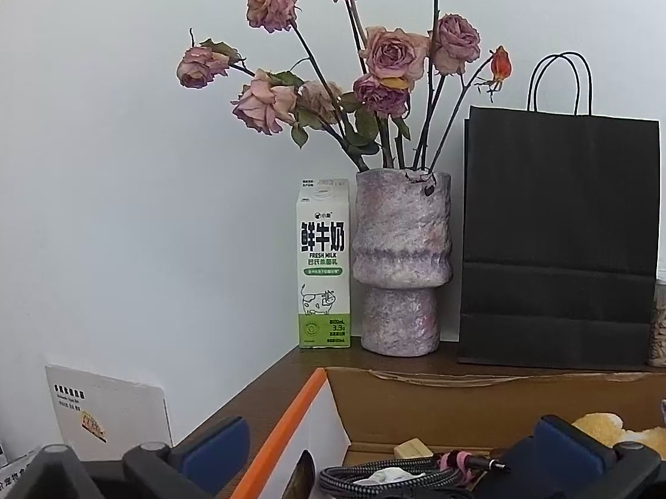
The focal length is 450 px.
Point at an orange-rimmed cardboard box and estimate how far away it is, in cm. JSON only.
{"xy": [289, 423], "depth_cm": 24.3}
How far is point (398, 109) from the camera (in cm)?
46.3
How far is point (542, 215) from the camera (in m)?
0.521
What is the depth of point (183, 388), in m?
0.799
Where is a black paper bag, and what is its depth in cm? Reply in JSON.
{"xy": [561, 244], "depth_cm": 52.1}
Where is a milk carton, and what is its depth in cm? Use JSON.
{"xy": [323, 280], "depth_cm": 59.8}
